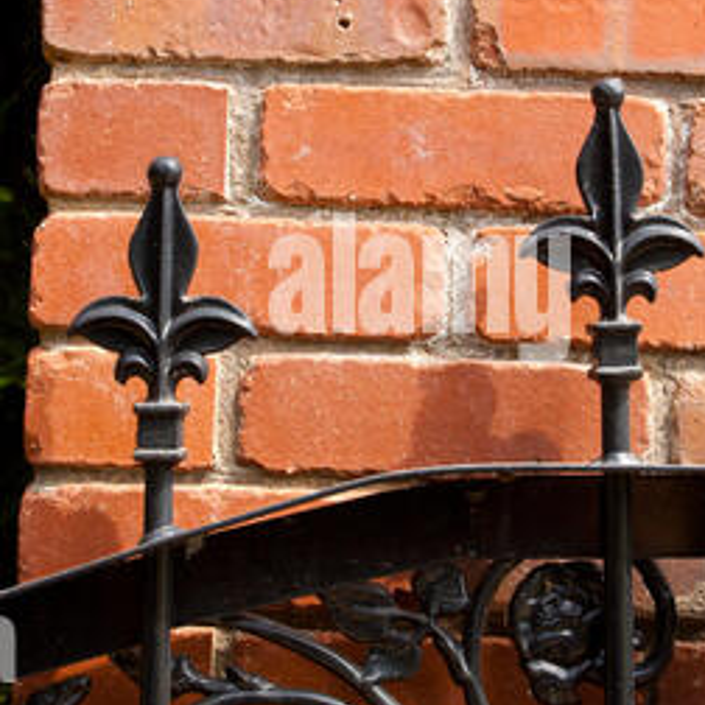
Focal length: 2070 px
straight-line distance the vertical iron bar at (616, 281) to the red brick at (264, 272) ... 7 inches
measured depth of the red brick at (264, 272) ... 41 inches
depth reading for the vertical iron bar at (616, 281) ... 37 inches
distance from camera to the point at (183, 552) ... 38 inches
